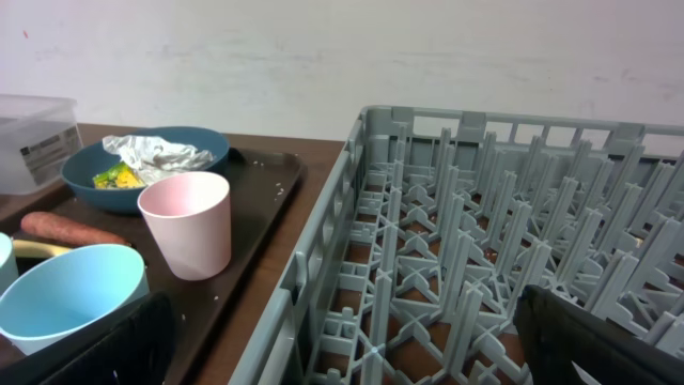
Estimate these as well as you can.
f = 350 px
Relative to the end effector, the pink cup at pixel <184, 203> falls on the left.
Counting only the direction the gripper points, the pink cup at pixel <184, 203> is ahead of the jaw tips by 9.0 inches.
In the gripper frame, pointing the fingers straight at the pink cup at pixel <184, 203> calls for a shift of 6.0 inches left and 3.1 inches down.
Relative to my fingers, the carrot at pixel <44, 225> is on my left.
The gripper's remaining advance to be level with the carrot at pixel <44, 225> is 9.4 inches.
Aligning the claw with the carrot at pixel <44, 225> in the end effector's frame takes 12.3 inches left and 4.4 inches down.
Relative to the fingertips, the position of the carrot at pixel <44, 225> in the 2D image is higher.
